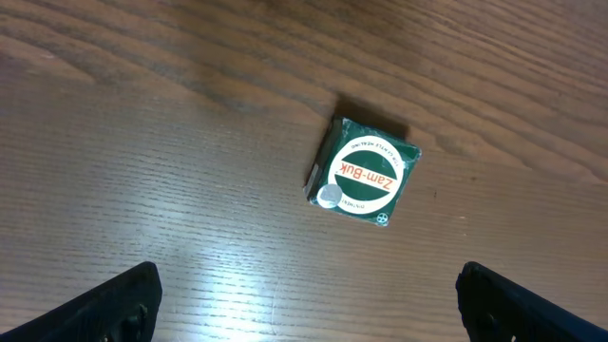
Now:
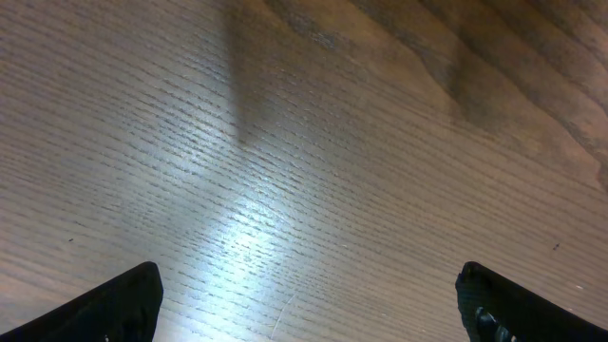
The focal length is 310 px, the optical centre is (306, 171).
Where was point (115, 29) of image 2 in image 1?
[121, 136]
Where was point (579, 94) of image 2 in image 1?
[403, 101]
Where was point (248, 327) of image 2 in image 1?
[253, 319]
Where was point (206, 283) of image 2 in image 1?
[214, 292]
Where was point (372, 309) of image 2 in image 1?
[336, 276]
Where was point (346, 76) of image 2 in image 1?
[267, 126]
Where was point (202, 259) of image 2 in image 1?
[207, 274]
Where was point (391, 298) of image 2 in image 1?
[346, 263]
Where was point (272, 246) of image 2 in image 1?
[252, 249]
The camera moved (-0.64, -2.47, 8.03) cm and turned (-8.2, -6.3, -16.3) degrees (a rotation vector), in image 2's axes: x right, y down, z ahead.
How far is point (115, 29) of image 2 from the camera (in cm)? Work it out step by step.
In image 1: (121, 136)
Lens distortion: small
With the camera's turn undone = (121, 136) rotated by (8.2, 6.3, 16.3) degrees = (181, 48)
Parallax in x = 181 − 115 = 66 px
Pixels from centre = 181 − 306 = -125 px
Depth = (focal length × move right − pixels from centre × move ahead) ÷ parallax = (310 × (-0.64) − (-125) × 8.03) ÷ 66 = (-198.4 − (-1003.75)) ÷ 66 = 805.35 ÷ 66 = 12.2 cm
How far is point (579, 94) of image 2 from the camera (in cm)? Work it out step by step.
In image 1: (403, 101)
Lens distortion: small
With the camera's turn undone = (403, 101) rotated by (8.2, 6.3, 16.3) degrees = (470, 87)
Parallax in x = 470 − 579 = -109 px
Pixels from centre = 470 − 306 = 164 px
Depth = (focal length × move right − pixels from centre × move ahead) ÷ parallax = (310 × (-0.64) − 164 × 8.03) ÷ (-109) = (-198.4 − 1316.92) ÷ (-109) = -1515.32 ÷ (-109) = 13.9 cm
